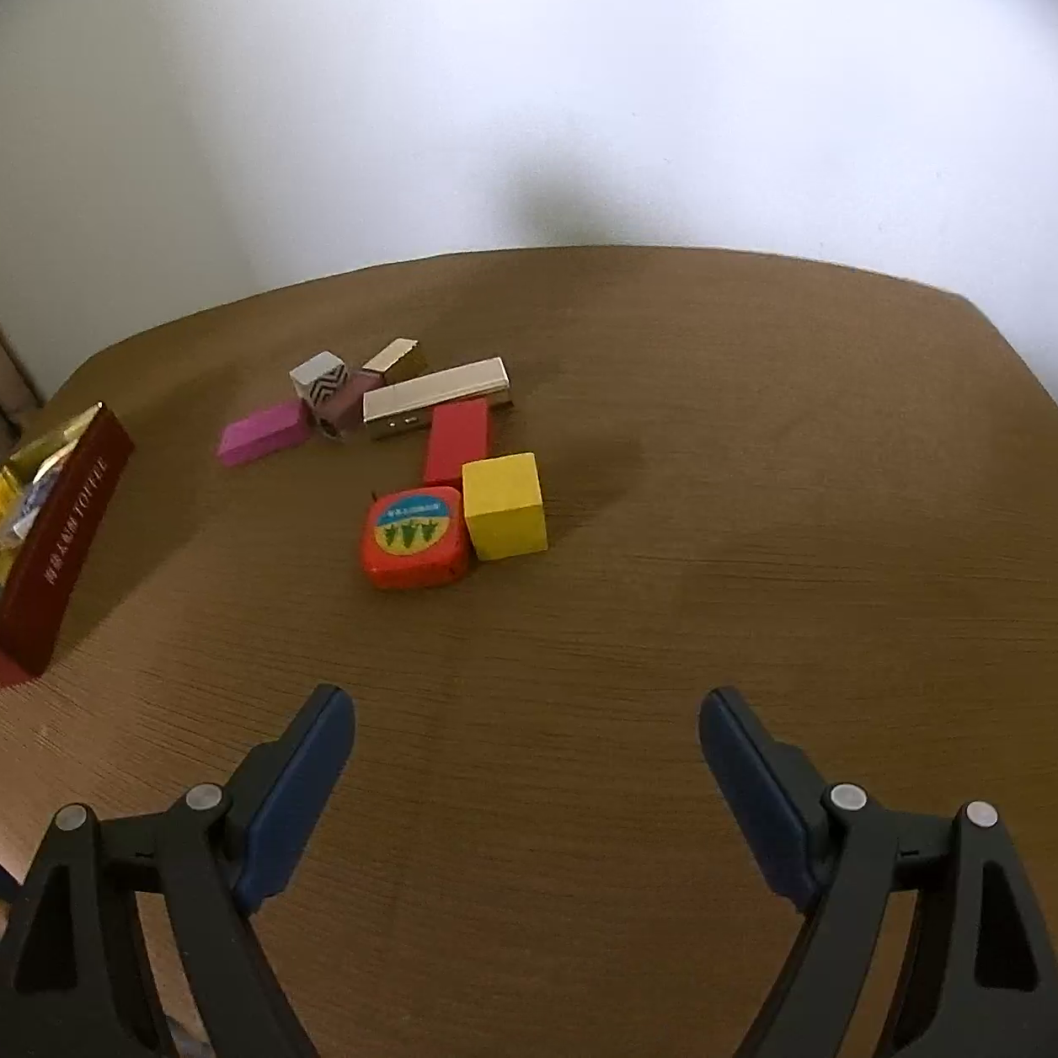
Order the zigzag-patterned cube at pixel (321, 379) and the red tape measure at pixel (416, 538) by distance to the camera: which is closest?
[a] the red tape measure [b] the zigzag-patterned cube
[a]

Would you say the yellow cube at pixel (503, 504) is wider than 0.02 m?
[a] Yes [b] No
[a]

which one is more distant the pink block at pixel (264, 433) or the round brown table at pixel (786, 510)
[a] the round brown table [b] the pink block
[b]

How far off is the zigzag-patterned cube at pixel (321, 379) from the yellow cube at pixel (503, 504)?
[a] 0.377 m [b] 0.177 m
[b]

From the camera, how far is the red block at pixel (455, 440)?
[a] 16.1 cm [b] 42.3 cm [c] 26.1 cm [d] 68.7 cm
[c]

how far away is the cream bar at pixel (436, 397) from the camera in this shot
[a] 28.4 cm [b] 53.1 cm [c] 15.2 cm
[a]

